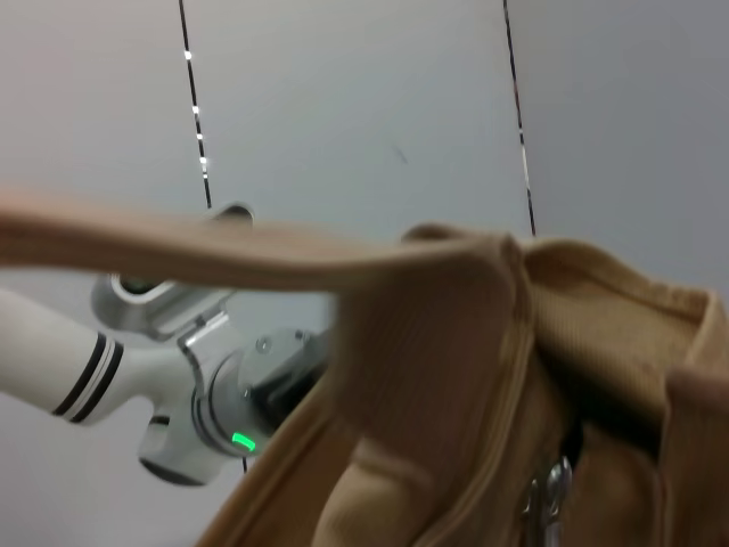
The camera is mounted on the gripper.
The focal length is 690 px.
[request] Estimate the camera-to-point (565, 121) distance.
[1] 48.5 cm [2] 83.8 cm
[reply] 2
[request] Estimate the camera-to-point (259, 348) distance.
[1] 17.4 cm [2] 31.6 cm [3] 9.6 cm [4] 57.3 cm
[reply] 2
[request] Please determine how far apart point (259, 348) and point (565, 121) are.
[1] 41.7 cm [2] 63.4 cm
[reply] 2
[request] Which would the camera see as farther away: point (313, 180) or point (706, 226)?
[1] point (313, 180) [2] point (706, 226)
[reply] 1
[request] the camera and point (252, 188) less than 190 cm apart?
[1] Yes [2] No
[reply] 1
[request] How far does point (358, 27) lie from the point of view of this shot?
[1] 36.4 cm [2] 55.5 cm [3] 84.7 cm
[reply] 3
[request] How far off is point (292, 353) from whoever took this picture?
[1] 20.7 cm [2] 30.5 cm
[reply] 2
